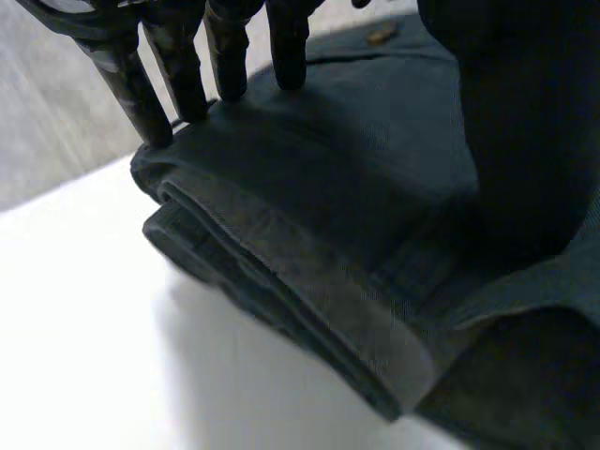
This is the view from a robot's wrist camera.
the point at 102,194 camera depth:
46.6 cm
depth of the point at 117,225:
40.0 cm
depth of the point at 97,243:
37.9 cm
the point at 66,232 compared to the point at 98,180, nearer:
The point at 66,232
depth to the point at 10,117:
46.5 cm
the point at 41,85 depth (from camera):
47.7 cm
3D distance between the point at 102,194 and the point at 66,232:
7.6 cm
